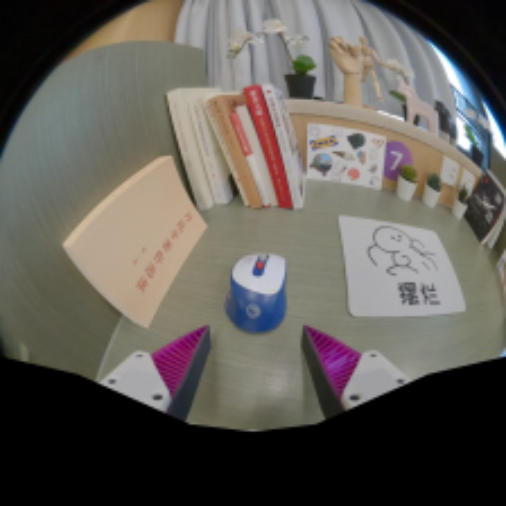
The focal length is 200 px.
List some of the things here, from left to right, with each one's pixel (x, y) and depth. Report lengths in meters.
beige book: [136, 240], 0.221 m
white book: [177, 100], 0.241 m
white book: [217, 172], 0.357 m
brown book: [220, 107], 0.255 m
white book: [242, 111], 0.263 m
blue and white mouse: [256, 301], 0.202 m
red book: [256, 102], 0.245 m
white book: [283, 127], 0.272 m
sticker sheet: [339, 154], 0.413 m
white mouse pad: [391, 269], 0.247 m
purple round sign: [398, 154], 0.360 m
small potted plant: [407, 184], 0.357 m

